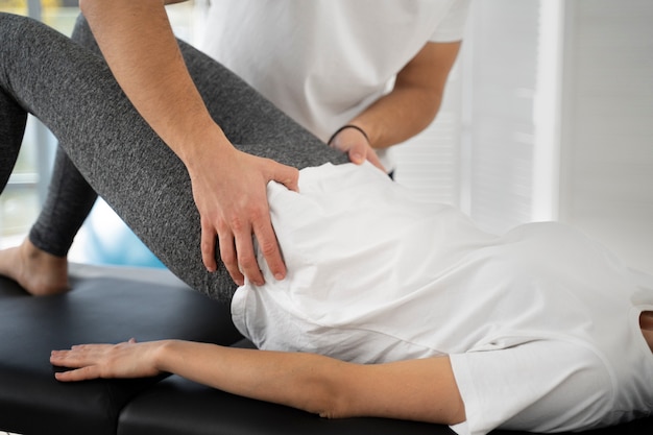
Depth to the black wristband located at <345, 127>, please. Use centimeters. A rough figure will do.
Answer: 218 centimeters
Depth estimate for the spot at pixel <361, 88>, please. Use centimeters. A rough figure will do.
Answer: 224 centimeters
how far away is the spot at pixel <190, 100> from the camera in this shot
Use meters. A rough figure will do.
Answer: 1.68 meters
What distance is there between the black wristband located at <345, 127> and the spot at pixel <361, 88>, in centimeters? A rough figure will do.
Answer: 10 centimeters
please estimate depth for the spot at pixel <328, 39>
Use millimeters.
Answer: 2137 millimeters
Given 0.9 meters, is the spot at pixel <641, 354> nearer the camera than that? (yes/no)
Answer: No
